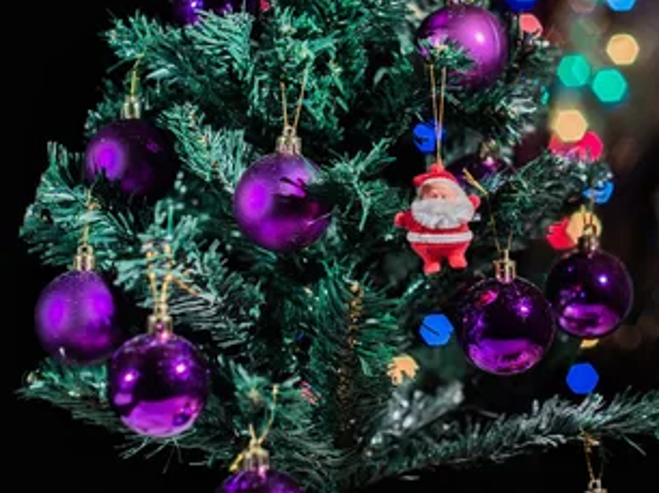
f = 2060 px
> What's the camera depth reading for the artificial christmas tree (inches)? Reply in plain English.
Estimated at 40 inches.
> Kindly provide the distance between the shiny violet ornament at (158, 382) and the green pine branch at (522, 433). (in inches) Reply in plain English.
roughly 9 inches
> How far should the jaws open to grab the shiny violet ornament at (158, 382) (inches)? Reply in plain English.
2 inches
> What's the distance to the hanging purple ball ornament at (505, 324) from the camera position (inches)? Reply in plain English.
Approximately 41 inches.
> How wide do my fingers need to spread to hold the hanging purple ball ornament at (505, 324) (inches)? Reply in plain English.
Around 2 inches, I'd say.
